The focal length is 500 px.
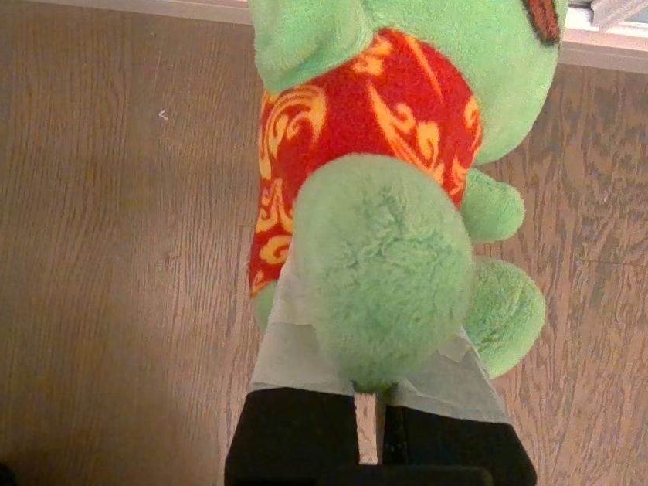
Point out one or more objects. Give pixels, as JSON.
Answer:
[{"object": "green frog", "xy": [397, 204]}]

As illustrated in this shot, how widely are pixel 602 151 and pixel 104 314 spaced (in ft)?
1.982

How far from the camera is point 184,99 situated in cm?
55.5

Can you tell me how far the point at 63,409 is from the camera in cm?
55.9

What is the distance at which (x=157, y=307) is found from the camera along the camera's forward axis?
0.562 m

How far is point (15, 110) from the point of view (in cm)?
54.3

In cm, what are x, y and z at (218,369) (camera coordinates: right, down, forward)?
(-12.1, 14.6, 57.0)

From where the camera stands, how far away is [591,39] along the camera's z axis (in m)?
0.516

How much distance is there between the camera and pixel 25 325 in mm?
553

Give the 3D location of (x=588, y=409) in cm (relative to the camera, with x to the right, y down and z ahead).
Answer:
(32.3, 20.4, 61.2)

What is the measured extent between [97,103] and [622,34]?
1.808 feet

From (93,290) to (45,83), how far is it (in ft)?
0.779

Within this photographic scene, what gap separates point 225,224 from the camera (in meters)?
0.563

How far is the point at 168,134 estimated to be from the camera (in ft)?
1.821

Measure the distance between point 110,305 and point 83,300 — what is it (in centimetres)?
3.1
